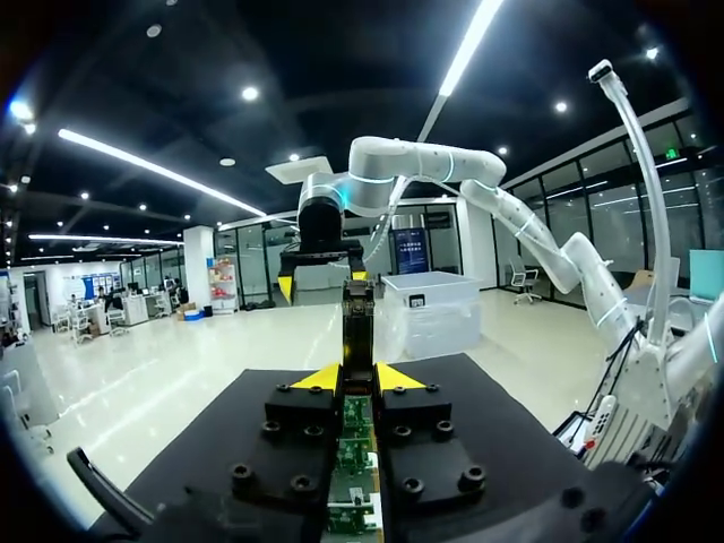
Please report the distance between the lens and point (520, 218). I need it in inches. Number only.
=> 22.2
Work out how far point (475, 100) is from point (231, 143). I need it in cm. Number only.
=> 300.5
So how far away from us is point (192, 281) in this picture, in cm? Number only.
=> 505.4
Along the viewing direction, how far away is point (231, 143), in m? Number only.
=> 2.365
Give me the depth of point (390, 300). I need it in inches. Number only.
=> 111.8
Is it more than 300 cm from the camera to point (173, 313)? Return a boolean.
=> true
